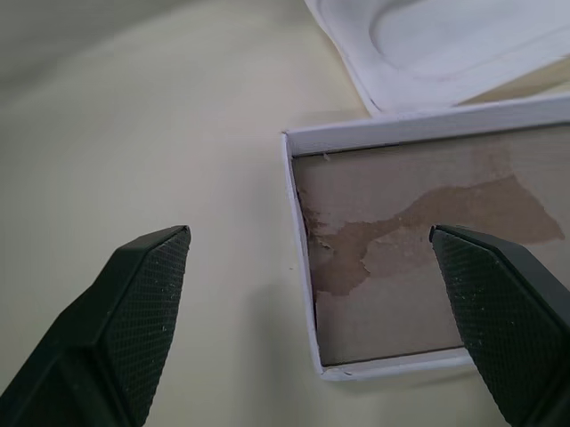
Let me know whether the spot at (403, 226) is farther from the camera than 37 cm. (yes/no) no
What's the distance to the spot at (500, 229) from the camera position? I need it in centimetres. The camera is 15.0 cm from the spot at (500, 229).
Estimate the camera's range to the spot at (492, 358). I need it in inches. About 2.9 in from the camera.
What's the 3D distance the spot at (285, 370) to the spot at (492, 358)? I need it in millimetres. Approximately 76 mm.
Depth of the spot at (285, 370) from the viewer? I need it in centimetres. Depth: 12.9 cm.
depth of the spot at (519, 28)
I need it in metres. Roughly 0.197 m from the viewpoint.
